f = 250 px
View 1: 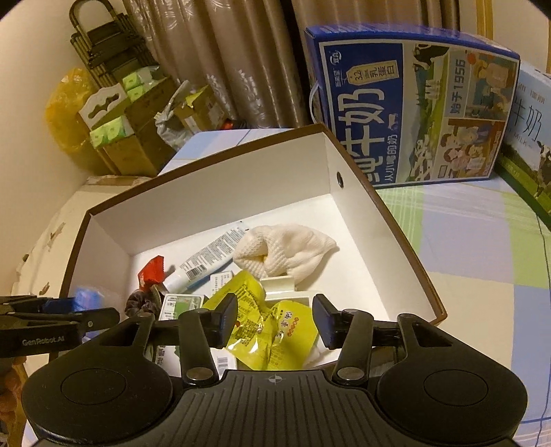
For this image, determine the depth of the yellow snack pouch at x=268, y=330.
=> Roughly 8.7 inches.
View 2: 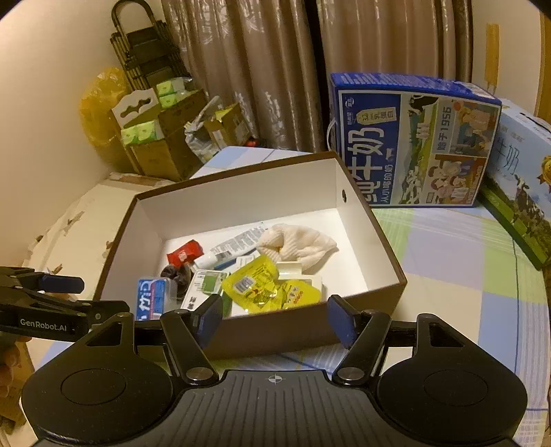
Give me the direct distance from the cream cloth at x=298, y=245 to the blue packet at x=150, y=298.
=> Just about 8.6 inches.
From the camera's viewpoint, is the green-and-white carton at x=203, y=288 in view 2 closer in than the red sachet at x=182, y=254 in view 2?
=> yes
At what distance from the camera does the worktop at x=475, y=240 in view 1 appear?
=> It's about 10.4 inches away.
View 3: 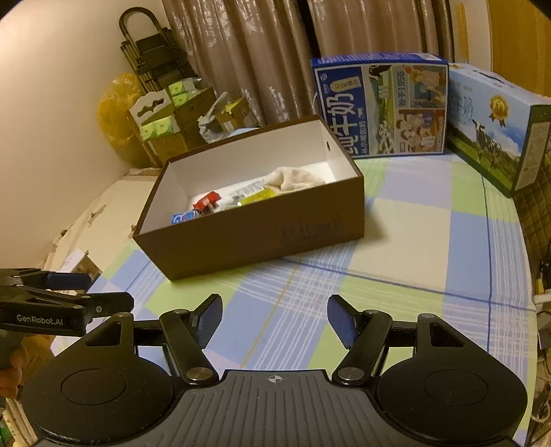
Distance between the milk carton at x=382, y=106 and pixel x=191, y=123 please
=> Looks like 43.6 inches.
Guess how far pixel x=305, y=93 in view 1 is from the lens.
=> Maybe 50.3 inches.
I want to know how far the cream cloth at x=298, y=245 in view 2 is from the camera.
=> 13.7 inches or so.
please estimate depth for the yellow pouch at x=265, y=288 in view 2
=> Close to 12.2 inches.
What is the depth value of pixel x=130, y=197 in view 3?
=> I'd estimate 52.8 inches.
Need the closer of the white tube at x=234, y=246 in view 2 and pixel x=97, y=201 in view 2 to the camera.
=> Pretty sure it's the white tube at x=234, y=246 in view 2.
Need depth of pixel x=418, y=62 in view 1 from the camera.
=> That's 7.7 inches.
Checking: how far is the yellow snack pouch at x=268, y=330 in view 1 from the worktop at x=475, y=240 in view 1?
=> Close to 11.2 inches.
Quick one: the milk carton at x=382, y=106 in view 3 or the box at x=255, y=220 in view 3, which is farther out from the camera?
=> It's the milk carton.
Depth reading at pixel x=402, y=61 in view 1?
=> That's 7.8 inches.
